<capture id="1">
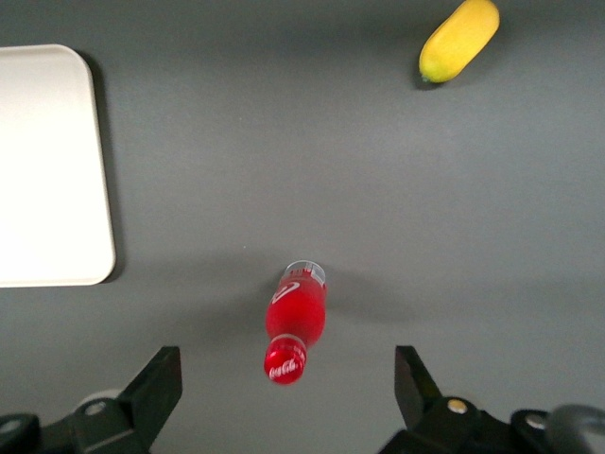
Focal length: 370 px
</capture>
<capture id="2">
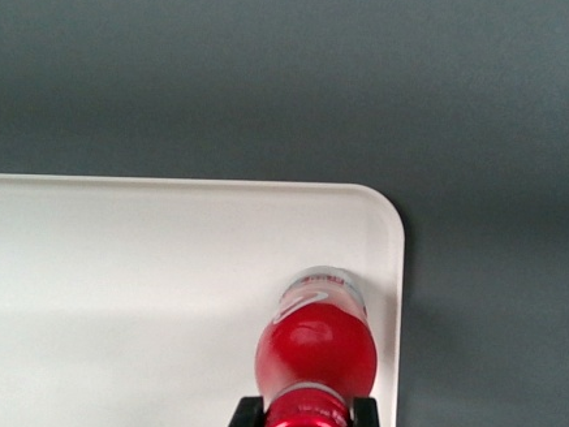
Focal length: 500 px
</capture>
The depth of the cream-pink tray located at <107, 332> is 345 mm.
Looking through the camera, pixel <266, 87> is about 341 mm away.
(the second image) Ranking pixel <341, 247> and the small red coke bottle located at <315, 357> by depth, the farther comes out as pixel <341, 247>.
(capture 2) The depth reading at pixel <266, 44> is 344 mm.
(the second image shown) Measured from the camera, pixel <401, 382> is 310 mm away.
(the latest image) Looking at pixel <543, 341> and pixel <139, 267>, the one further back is pixel <139, 267>.
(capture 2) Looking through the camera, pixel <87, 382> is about 345 mm away.
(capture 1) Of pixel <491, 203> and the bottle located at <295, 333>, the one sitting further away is pixel <491, 203>.
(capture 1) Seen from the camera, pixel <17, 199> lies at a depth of 421 mm.
